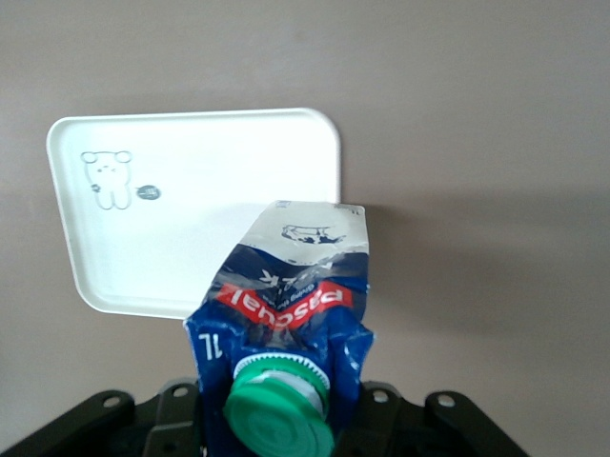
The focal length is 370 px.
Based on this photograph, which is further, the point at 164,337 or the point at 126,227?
the point at 164,337

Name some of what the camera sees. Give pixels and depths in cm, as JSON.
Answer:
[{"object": "milk", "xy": [287, 315], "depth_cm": 12.9}]

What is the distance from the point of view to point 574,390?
13.81 inches

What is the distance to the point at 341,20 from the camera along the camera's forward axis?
31.1cm

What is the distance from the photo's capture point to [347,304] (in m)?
0.126

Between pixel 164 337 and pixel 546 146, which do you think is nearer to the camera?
pixel 546 146

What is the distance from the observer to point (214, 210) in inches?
14.47

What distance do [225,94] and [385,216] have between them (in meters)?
0.188

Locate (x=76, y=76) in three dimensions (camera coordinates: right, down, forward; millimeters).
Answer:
(-230, -153, 364)

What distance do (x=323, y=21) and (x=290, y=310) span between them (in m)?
0.277

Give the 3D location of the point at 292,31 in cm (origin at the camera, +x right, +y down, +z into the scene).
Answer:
(-1.3, -17.3, 32.0)

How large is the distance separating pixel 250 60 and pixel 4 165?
30.5 cm

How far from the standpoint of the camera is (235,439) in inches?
4.47

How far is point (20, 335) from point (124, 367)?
147mm

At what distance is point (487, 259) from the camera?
337 millimetres

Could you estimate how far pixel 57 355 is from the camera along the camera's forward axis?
464mm

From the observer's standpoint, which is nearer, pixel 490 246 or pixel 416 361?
pixel 490 246

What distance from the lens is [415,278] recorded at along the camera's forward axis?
35.5 cm
